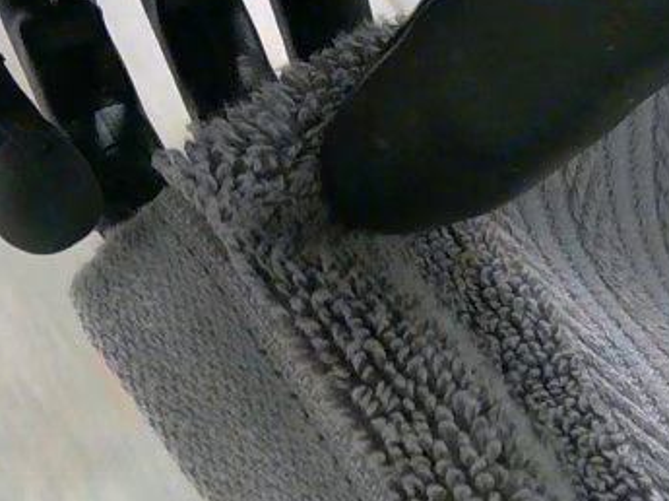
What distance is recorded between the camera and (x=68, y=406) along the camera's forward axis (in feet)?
1.786

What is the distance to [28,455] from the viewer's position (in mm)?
531

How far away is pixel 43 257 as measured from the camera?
0.582 m

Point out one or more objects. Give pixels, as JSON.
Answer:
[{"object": "towel", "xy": [512, 468]}]

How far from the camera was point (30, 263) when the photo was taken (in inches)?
22.85

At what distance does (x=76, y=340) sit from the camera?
0.562 metres
